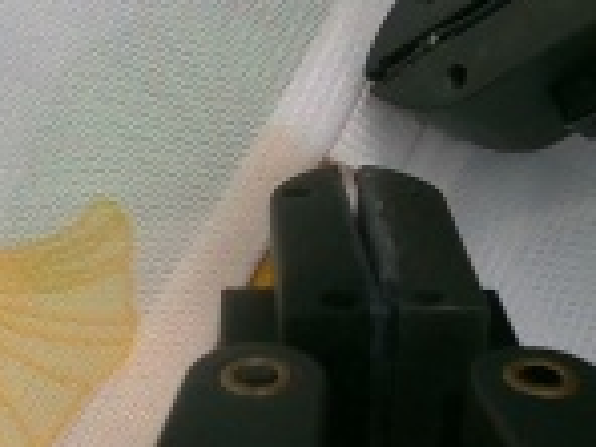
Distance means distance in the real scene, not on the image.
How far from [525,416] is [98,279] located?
63mm

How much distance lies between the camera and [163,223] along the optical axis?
10.6 centimetres

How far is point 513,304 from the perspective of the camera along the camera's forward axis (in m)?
0.112

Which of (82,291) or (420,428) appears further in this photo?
(82,291)

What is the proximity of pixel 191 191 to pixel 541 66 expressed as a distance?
0.043 m

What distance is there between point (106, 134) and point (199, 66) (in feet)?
0.050

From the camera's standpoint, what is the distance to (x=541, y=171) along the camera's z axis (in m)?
0.118

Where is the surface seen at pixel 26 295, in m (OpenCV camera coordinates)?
(-0.031, 0.008, 0.100)

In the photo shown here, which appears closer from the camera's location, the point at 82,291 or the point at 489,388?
the point at 489,388

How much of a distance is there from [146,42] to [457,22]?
1.55 inches

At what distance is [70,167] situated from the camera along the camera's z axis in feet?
0.348

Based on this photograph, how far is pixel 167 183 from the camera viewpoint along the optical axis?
0.108 meters

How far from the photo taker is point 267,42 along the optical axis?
0.379 feet

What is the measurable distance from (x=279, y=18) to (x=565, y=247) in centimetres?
4.8

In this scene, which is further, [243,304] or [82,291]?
[82,291]

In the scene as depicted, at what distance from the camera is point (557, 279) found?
0.375 ft

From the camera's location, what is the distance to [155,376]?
0.329ft

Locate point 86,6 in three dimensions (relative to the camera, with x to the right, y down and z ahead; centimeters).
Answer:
(-2.7, -2.8, 11.3)

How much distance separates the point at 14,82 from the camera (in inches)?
4.26

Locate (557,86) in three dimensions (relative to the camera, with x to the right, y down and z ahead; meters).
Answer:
(0.029, -0.015, 0.098)
